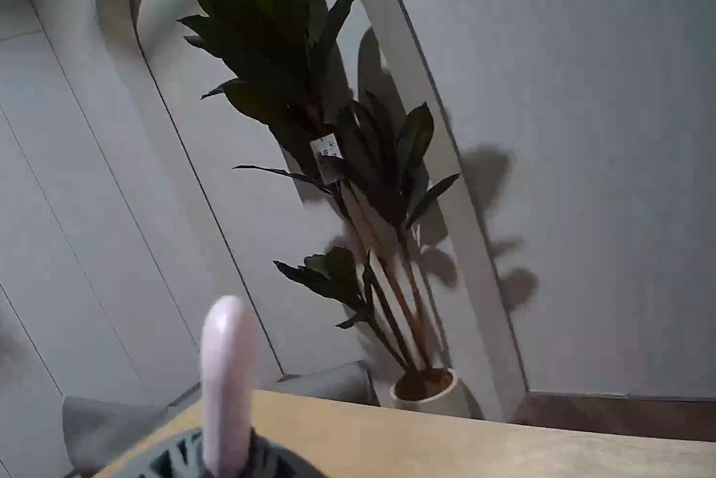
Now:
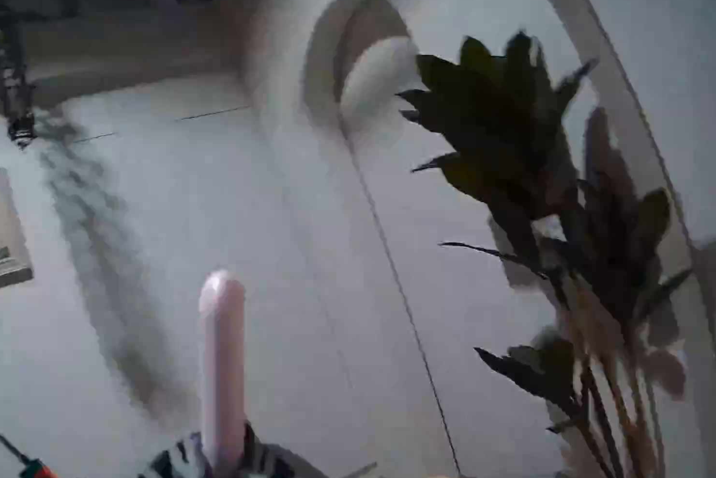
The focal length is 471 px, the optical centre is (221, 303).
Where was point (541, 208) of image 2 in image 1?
[321, 128]
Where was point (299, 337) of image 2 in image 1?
[122, 268]
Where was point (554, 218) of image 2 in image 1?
[331, 137]
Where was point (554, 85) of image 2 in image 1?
[329, 7]
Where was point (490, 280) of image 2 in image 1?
[284, 198]
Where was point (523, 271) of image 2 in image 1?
[310, 188]
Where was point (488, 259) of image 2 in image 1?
[279, 178]
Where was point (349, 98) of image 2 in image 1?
[145, 19]
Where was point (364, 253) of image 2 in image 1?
[174, 179]
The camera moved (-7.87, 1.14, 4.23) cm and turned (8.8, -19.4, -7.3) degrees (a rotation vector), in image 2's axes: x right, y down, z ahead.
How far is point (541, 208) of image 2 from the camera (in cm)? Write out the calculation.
Match in image 1: (321, 128)
Lens distortion: too large to triangulate
Estimated depth ~ 112.3 cm
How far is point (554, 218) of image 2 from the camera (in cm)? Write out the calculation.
Match in image 1: (331, 137)
Lens distortion: too large to triangulate
Estimated depth ~ 110.6 cm
